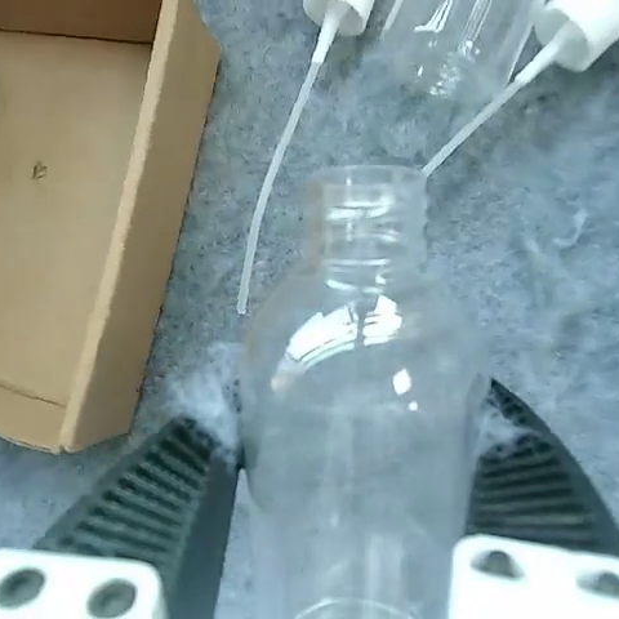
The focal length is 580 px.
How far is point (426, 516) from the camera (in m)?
0.102
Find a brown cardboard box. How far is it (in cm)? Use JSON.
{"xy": [22, 344], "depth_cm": 23.3}
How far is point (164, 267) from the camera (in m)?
0.210
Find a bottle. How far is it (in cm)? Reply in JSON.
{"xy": [364, 379], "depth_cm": 9.8}
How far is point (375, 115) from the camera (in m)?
0.203
